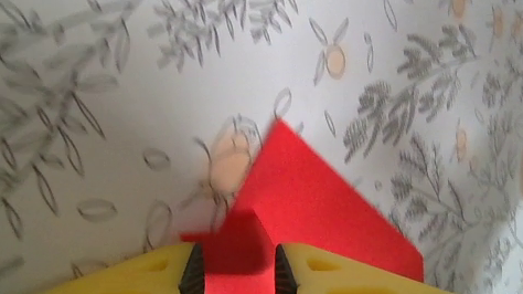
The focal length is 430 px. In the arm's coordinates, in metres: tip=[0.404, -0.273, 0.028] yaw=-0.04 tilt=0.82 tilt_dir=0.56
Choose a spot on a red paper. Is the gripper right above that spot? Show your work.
Red paper: at (316, 203)
Where the gripper would land: (215, 251)
Error right in the image ≈ 0.037 m
Error up in the image ≈ 0.004 m
Image right, in the arm's axes = (cos(yaw), sin(yaw)) = (cos(-0.04), sin(-0.04)) = (0.999, -0.040)
Image up, in the arm's axes = (-sin(yaw), cos(yaw)) = (0.040, 0.999)
Move = error right * image right + error up * image up = 0.037 * (0.999, -0.040) + 0.004 * (0.040, 0.999) = (0.037, 0.003) m
Goal = tip + move = (0.404, -0.273) + (0.037, 0.003) = (0.441, -0.270) m
Distance to move = sqrt(0.037^2 + 0.003^2) = 0.037 m
Lined up (within 0.02 m)? 0.037 >= 0.02, so no
